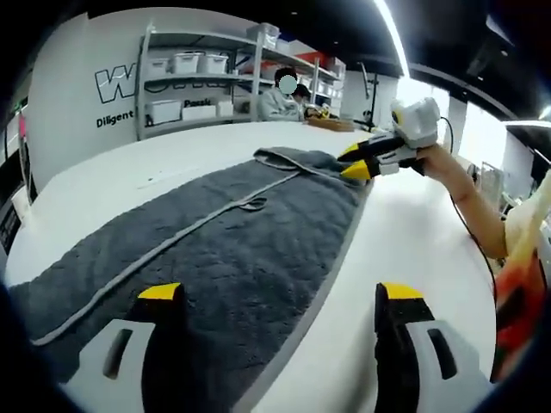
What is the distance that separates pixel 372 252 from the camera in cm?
17.8

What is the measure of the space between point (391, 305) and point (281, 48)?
3325 mm

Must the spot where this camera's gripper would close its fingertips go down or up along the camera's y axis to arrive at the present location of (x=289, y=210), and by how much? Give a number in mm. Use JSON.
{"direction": "up", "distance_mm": 45}

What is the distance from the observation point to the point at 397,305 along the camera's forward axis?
0.226ft

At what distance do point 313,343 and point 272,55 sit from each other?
3355 millimetres

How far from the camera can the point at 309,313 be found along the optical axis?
0.381 ft

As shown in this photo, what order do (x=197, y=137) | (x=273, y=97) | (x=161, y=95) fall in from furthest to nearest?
(x=161, y=95), (x=273, y=97), (x=197, y=137)

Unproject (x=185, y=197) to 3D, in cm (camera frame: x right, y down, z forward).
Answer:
(-12.7, -1.2, 22.6)

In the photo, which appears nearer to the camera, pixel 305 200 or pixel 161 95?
pixel 305 200

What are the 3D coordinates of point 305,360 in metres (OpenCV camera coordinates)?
(0.017, 0.100, 0.087)

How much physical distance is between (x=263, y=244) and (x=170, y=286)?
9.8cm

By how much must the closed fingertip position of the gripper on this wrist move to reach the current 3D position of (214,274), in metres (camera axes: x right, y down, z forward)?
(-0.050, 0.005, 0.012)

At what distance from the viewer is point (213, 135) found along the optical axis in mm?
660

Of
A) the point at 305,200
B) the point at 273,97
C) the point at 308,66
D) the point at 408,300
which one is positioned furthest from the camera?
the point at 308,66

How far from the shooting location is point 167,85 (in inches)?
66.74

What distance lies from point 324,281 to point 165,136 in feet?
2.84

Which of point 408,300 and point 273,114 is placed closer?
point 408,300

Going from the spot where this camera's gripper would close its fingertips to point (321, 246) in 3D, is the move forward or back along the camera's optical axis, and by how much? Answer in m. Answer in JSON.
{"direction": "forward", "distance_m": 0.054}

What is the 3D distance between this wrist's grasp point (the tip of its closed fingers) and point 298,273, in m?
0.03

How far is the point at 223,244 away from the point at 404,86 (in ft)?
19.29

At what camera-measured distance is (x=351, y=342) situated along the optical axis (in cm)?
9.7

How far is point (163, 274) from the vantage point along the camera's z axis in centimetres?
12.5

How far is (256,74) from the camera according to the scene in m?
1.99

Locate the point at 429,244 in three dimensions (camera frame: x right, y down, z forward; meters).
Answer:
(0.210, 0.054, 0.188)

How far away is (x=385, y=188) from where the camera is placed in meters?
0.34

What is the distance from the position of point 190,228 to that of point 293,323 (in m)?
0.14
